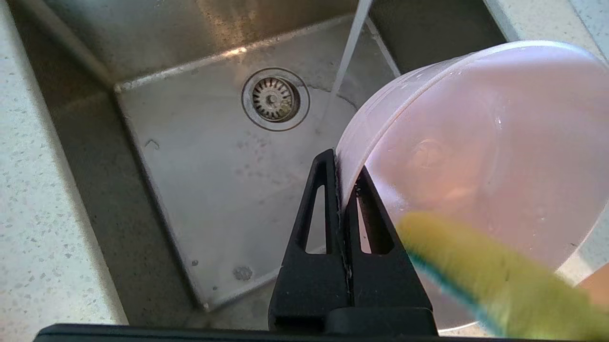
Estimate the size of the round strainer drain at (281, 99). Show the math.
Real size: about 11.6 cm
Edges: (241, 99), (309, 99)
Apparent size = 309 - 241 = 68 px
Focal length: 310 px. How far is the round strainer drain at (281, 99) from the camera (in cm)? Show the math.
Depth = focal length * real size / apparent size = 310 * 11.6 / 68 = 52.9 cm
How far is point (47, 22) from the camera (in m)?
0.338
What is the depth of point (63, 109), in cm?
30.0
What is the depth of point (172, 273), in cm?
41.1
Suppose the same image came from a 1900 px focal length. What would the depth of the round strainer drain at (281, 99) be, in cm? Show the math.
Depth = focal length * real size / apparent size = 1900 * 11.6 / 68 = 324.1 cm
